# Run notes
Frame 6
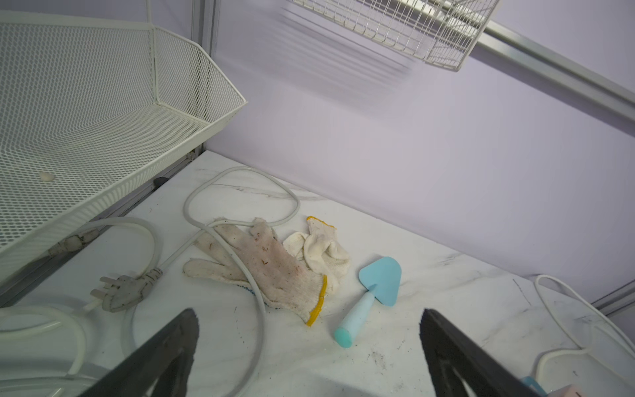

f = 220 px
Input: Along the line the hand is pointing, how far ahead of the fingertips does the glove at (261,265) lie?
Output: about 0.191 m
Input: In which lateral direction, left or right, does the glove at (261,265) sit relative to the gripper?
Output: left
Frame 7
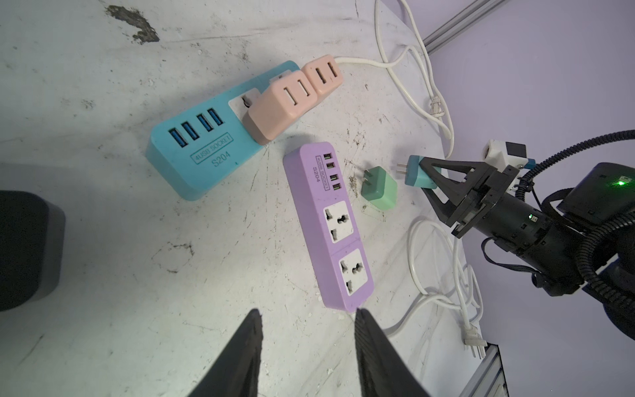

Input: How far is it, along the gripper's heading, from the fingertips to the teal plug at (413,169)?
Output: about 0.258 m
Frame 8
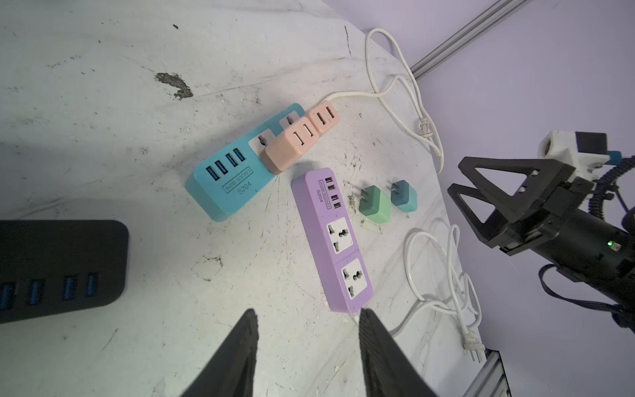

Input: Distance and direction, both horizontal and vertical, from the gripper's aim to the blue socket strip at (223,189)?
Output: left 0.074 m; up 0.006 m
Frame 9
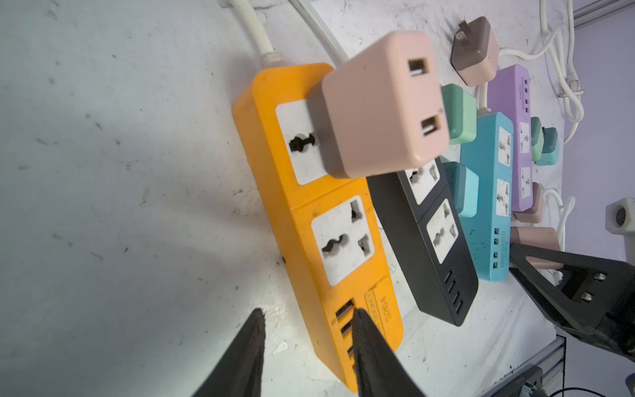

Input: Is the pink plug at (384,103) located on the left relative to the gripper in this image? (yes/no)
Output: no
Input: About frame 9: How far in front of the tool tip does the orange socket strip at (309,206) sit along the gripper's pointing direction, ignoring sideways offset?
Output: about 0.029 m
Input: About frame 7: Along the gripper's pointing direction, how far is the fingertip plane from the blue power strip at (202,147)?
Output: about 0.093 m
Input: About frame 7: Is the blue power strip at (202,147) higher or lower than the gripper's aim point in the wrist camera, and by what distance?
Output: up 0.046 m
